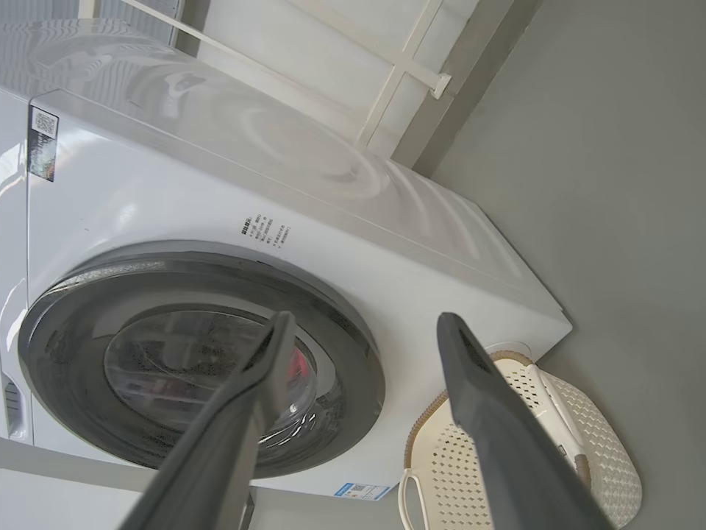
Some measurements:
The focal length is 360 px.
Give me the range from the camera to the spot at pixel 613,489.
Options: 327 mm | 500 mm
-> 327 mm
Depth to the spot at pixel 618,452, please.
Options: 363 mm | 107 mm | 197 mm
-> 363 mm
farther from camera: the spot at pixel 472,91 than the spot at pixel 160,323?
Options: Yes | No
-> Yes
